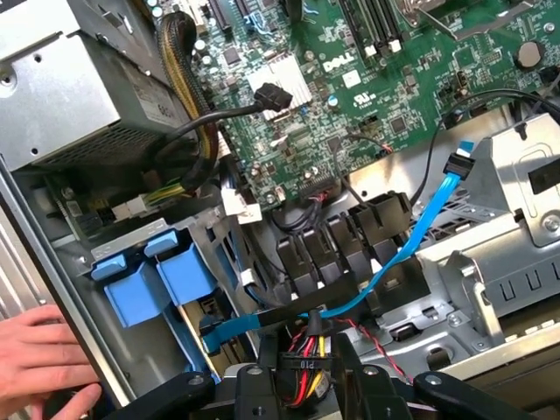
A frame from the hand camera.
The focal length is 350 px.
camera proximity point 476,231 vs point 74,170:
point 74,170
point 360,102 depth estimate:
30.6 centimetres
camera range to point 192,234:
18.3 centimetres
